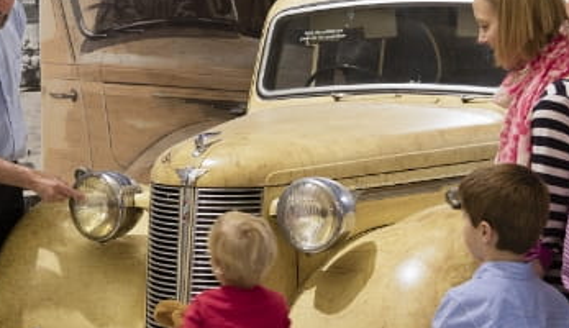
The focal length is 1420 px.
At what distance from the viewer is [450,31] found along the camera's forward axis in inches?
212

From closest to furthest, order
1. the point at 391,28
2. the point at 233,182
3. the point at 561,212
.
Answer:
the point at 561,212
the point at 233,182
the point at 391,28

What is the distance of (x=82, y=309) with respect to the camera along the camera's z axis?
178 inches

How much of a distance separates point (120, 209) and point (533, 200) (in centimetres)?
182

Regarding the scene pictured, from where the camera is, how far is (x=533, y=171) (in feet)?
10.7

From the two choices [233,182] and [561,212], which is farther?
[233,182]

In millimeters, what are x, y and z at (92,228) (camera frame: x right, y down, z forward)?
(-625, 211, 4633)

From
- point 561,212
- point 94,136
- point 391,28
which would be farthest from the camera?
point 94,136

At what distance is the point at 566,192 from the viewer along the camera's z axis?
10.8 ft

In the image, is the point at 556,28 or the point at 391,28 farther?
the point at 391,28

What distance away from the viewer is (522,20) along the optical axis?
351cm

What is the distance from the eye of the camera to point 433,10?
5468 mm

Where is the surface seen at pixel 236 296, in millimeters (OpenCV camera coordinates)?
(-121, 335, 3608)

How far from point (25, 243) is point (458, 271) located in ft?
5.17

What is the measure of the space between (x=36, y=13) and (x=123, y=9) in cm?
65

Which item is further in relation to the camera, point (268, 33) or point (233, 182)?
point (268, 33)

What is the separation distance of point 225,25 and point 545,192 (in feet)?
17.3

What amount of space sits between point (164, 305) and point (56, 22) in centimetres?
368

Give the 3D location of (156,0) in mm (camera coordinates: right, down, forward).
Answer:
(-710, -906, 7904)

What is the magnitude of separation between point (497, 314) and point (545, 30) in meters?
0.76

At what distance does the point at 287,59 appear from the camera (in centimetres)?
583

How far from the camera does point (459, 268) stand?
3.89 m

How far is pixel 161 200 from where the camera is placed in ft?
14.3
